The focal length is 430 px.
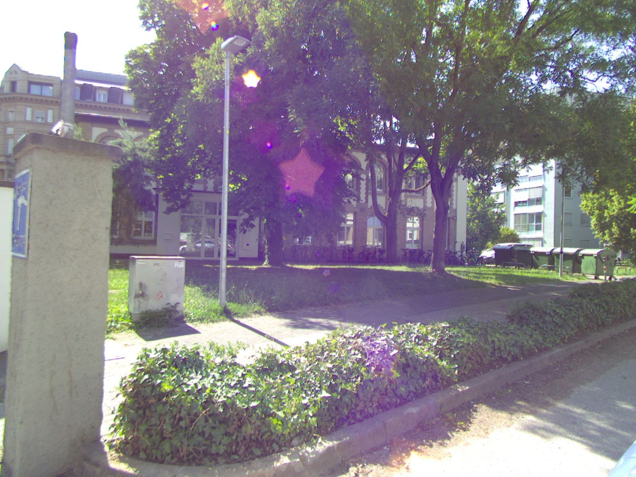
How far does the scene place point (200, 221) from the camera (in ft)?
84.3

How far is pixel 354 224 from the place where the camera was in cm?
2866

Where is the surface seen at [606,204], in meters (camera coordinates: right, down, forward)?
(24.34, -2.82, 36.81)

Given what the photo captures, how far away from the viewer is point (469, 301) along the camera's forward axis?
9.64 metres

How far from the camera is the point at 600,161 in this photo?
8.63m

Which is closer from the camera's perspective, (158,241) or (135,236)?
(158,241)

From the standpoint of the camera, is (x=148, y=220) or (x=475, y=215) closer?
(x=148, y=220)

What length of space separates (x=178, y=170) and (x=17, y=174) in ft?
95.7

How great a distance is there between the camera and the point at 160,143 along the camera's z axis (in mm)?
18040

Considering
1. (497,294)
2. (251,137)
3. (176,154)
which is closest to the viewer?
(497,294)

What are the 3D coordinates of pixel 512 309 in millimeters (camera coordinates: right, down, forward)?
(3960, 1385, 8886)

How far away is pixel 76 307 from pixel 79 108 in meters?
5.09

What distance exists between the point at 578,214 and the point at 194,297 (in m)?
55.1

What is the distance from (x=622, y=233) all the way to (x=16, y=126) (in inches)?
2358

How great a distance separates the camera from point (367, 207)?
28673 millimetres

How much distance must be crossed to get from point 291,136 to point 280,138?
12.5 inches

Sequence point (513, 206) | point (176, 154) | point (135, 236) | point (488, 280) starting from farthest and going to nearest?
point (513, 206), point (135, 236), point (176, 154), point (488, 280)

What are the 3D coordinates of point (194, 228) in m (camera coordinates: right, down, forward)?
(-7.44, -0.57, 25.47)

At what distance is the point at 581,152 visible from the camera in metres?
9.10

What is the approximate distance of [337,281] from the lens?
1244cm

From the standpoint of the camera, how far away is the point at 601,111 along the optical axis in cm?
890

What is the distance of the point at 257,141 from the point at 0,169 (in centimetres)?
4777

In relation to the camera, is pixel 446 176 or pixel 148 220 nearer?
pixel 446 176
